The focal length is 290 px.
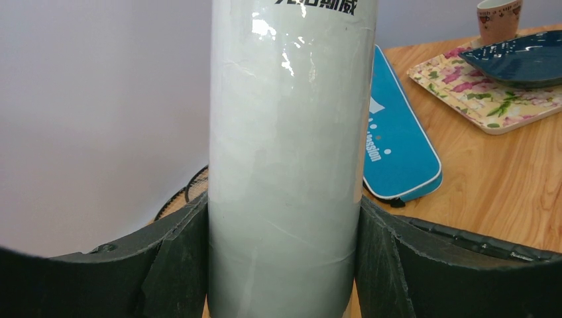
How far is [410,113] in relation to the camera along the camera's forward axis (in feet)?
1.664

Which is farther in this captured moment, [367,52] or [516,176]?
[516,176]

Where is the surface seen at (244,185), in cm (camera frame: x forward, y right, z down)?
(9.1, -1.3, 0.7)

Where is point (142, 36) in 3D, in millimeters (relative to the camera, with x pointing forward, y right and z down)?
(610, -308, -270)

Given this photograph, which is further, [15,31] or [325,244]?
[15,31]

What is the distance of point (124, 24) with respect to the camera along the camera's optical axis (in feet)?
1.923

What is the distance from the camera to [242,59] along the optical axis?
0.085m

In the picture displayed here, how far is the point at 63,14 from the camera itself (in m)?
0.519

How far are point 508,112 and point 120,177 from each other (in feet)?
2.398

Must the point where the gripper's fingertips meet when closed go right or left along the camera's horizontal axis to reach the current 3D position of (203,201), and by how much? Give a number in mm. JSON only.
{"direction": "left", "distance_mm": 34}

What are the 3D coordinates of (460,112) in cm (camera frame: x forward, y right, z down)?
(47.3, 29.0, -8.2)

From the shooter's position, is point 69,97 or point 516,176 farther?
point 69,97

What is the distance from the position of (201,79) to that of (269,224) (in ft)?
2.272

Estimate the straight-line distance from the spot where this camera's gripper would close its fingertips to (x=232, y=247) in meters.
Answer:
0.057

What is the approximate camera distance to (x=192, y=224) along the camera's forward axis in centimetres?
10.2

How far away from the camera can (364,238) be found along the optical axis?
109 mm

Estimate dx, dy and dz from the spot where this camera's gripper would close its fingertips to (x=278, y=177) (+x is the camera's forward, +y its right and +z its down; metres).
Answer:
(-0.061, -0.001, -0.013)

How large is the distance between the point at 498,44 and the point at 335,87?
624mm

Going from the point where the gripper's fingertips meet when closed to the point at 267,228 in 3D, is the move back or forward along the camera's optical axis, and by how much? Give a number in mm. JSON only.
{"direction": "back", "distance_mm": 59}

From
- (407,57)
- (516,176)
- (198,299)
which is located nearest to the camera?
(198,299)

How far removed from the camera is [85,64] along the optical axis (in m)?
0.551

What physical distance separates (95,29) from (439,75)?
694mm

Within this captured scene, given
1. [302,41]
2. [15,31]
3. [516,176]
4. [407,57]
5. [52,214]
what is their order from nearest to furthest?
[302,41]
[516,176]
[15,31]
[52,214]
[407,57]

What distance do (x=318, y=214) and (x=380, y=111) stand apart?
0.500 m

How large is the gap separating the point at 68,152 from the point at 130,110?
0.141 metres

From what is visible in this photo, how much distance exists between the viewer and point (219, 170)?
0.096 meters

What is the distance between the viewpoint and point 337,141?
89 millimetres
